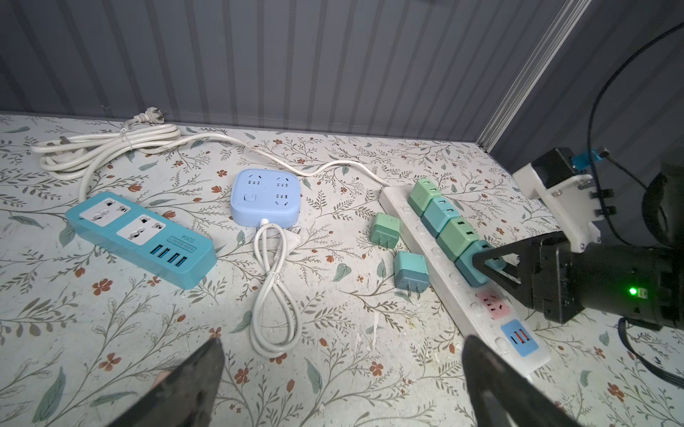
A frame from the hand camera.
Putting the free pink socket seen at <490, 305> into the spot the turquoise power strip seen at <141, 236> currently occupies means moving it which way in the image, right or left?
left
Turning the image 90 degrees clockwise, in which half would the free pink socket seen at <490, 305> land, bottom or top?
bottom
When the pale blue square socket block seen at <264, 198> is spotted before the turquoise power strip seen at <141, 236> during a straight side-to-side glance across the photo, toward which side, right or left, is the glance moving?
left
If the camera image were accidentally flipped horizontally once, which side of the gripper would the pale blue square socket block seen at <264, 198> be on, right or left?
right
